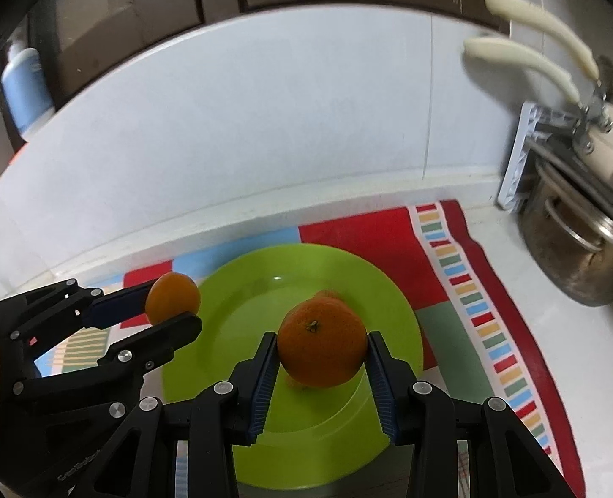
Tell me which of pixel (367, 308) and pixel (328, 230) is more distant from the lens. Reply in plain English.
The more distant is pixel (328, 230).
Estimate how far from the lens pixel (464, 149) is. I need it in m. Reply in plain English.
It's 0.258 m away.
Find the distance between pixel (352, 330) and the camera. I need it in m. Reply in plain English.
Roughly 0.102 m from the viewpoint.
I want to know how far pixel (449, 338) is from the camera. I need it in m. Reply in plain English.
About 0.188 m from the camera.
